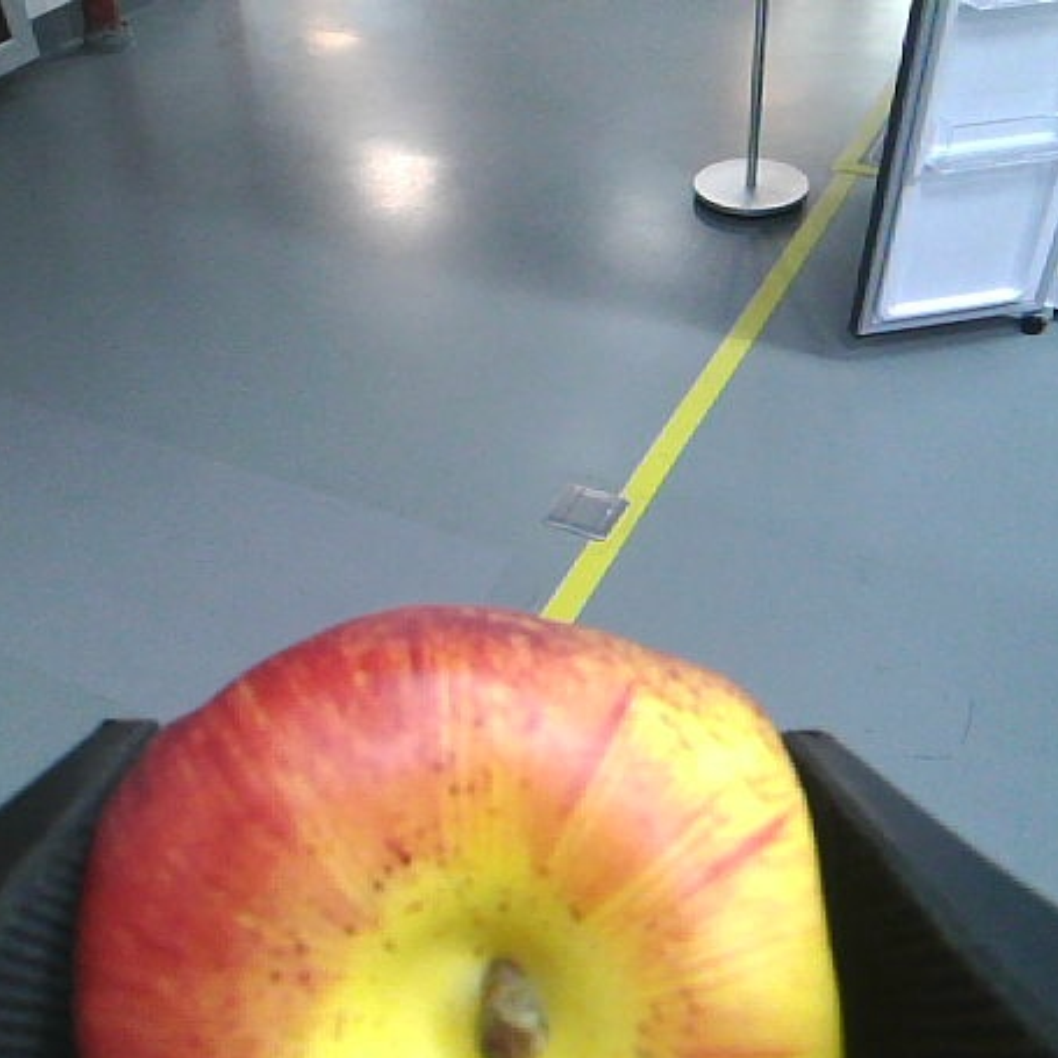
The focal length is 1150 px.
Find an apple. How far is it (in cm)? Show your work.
Location: (466, 861)
Endpoints: (89, 861), (815, 861)
Size in pixels = 815 − 89 = 726 px
Actual size ≈ 6.1 cm
Distance from the camera = focal length × actual size ÷ size in pixels = 1150 × 6.1 ÷ 726 = 9.7 cm
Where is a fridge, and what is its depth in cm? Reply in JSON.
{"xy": [1049, 145], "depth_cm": 198.4}
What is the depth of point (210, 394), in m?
2.298
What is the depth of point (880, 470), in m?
1.983
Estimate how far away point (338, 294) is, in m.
2.574
